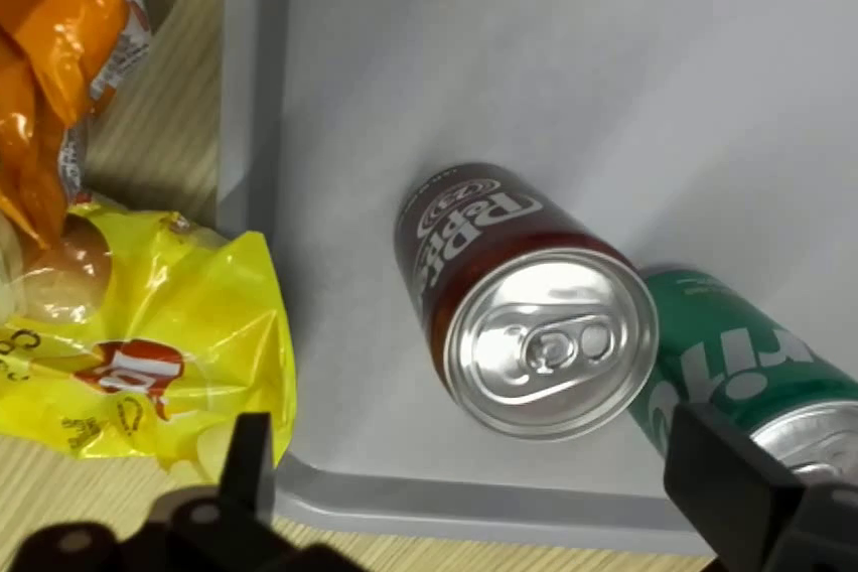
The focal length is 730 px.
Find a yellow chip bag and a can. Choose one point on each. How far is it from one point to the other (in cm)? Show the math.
Yellow chip bag: at (100, 340), depth ≈ 25.5 cm
Can: at (530, 295), depth ≈ 18.0 cm
Gap across the image ≈ 12.9 cm
Depth gap = 25.5 − 18.0 = 7.5 cm
Straight-line distance = √(gap across the image² + depth gap²) = √(12.9² + 7.5²) = 14.9 cm
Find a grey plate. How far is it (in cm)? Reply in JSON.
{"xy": [740, 132], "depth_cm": 26.4}
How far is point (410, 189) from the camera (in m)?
0.271
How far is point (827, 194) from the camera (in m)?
0.274
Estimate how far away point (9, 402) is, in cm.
26.7
